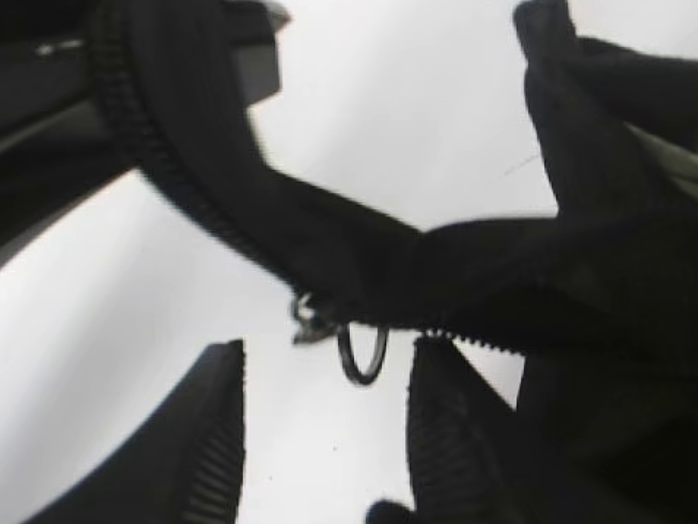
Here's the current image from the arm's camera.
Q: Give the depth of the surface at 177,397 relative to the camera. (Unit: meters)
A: About 0.096 m from the camera.
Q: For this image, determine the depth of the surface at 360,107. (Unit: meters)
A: Approximately 0.353 m.
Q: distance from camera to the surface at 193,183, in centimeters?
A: The camera is 8.8 cm from the surface at 193,183.
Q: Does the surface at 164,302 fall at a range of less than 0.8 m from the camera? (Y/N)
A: Y.
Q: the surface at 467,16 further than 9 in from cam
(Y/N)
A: Y.
